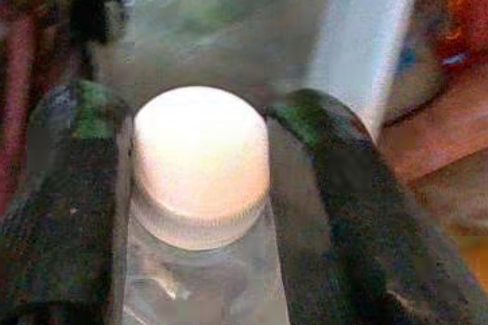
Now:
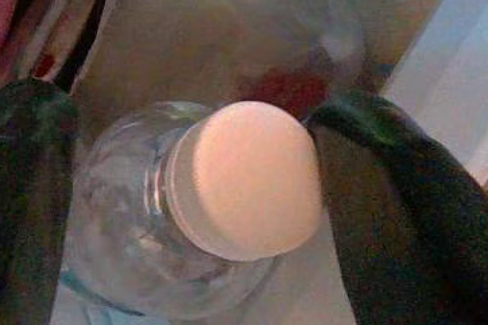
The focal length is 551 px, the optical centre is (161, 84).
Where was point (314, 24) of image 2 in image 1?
[266, 75]
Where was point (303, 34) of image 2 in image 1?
[260, 84]
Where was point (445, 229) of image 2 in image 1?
on the gripper
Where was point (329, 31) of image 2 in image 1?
[278, 77]
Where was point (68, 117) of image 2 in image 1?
on the gripper
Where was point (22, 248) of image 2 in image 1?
on the gripper
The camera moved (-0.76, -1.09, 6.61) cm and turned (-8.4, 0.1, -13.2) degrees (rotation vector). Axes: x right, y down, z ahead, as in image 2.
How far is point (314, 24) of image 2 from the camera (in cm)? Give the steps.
In image 1: (266, 75)
Lens distortion: small
With the camera's turn undone = (266, 75) rotated by (8.4, -0.1, 13.2) degrees = (275, 19)
Disparity in x = 275 - 314 = -39 px
Pixels from centre = 275 - 161 = 114 px
Depth = (focal length * move right - pixels from centre * move ahead) / disparity = (551 * (-0.76) - 114 * 6.61) / (-39) = (-418.76 - 753.54) / (-39) = -1172.3 / (-39) = 30.1 cm
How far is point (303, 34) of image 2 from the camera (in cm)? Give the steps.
In image 1: (260, 84)
Lens distortion: small
With the camera's turn undone = (260, 84) rotated by (8.4, -0.1, 13.2) degrees = (266, 26)
Disparity in x = 266 - 303 = -37 px
Pixels from centre = 266 - 161 = 105 px
Depth = (focal length * move right - pixels from centre * move ahead) / disparity = (551 * (-0.76) - 105 * 6.61) / (-37) = (-418.76 - 694.05) / (-37) = -1112.81 / (-37) = 30.1 cm
